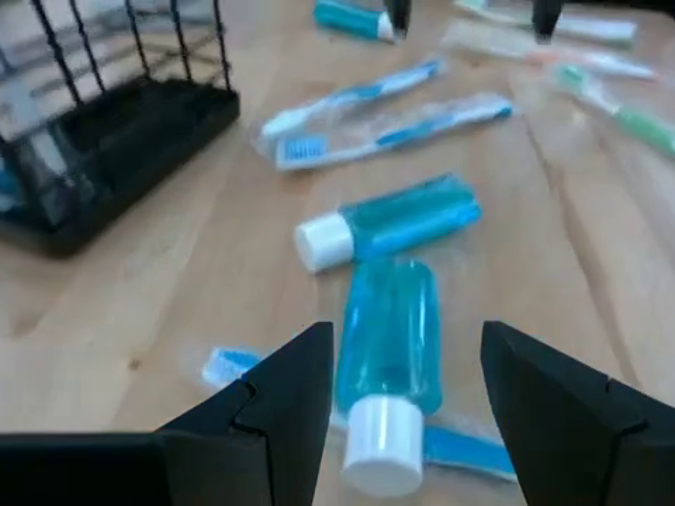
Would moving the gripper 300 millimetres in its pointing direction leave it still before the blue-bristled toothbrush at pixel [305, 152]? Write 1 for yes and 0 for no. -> 0
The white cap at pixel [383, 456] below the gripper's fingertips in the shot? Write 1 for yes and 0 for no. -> 1
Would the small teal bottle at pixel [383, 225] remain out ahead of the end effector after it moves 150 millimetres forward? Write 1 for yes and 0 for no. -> 0
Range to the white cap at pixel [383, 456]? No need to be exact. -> 125 millimetres
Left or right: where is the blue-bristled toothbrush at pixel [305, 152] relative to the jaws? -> left
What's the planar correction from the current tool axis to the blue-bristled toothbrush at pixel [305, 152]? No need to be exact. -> 44 millimetres left, 23 millimetres up
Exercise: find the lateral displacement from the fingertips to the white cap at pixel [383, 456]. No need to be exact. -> 5 millimetres left
